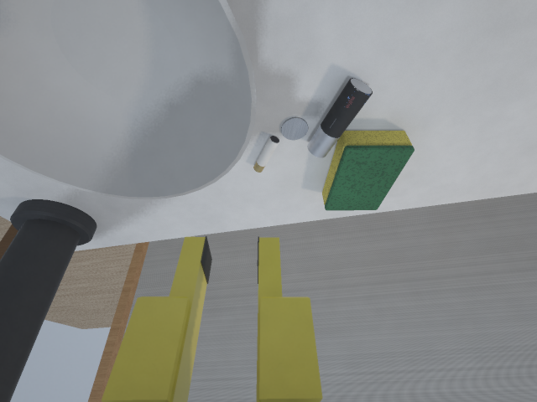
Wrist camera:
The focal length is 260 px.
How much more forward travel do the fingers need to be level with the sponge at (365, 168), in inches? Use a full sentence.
The forward distance from the fingertips along the tool axis to the sponge at (365, 168) is 4.6 in.

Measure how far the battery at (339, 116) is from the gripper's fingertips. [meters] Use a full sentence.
The battery at (339, 116) is located 0.142 m from the end effector's fingertips.

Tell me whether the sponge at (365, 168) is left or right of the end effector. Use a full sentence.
To center on the sponge at (365, 168), the arm must translate right.

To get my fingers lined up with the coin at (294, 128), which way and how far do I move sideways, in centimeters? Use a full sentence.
Measured left/right from the fingertips, the coin at (294, 128) sits 4.5 cm to the right.

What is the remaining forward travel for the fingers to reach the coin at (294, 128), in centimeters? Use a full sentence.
The approach-axis offset between the TCP and the coin at (294, 128) is 13.8 cm.

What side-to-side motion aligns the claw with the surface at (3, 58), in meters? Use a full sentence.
The side-to-side move that centers the gripper on the surface at (3, 58) is 0.153 m to the left.

